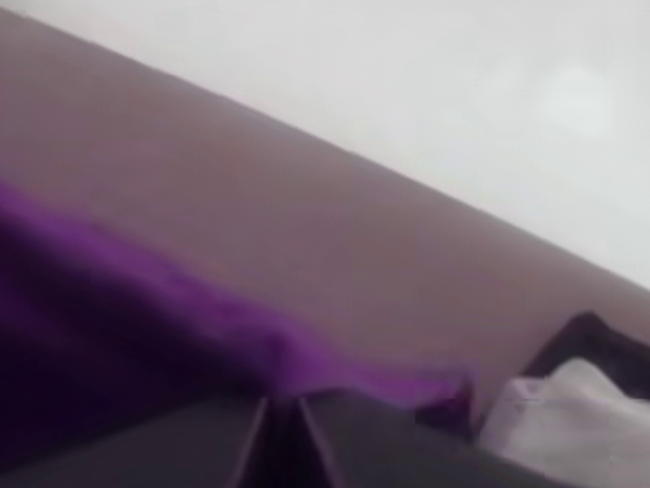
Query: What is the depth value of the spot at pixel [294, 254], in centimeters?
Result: Depth: 28.2 cm.
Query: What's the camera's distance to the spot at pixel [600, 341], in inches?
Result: Looks like 9.1 in.
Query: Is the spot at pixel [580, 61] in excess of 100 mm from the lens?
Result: Yes
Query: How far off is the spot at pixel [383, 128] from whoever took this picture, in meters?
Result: 0.473 m from the camera.
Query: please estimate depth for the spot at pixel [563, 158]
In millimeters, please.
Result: 398 mm, roughly.
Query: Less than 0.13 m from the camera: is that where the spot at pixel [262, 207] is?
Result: No
